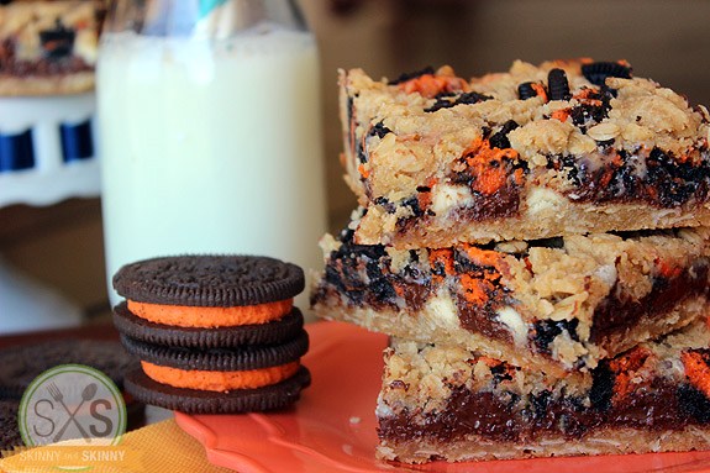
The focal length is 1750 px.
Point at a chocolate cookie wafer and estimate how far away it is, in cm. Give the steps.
Pixel: (208, 335)
Edges: (119, 330), (299, 332)
Size in pixels = sqrt((299 - 119)^2 + (332 - 330)^2) = 180 px
Real size ≈ 4.3 cm
Distance from the camera = focal length * real size / size in pixels = 1750 * 4.3 / 180 = 41.8 cm
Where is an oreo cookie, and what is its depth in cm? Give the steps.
Pixel: (213, 331)
Edges: (114, 309), (304, 353)
Size in pixels = sqrt((304 - 114)^2 + (353 - 309)^2) = 195 px
Real size ≈ 4.7 cm
Distance from the camera = focal length * real size / size in pixels = 1750 * 4.7 / 195 = 42.2 cm
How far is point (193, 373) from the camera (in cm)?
42.1
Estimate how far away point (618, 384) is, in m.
0.410
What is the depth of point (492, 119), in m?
0.413
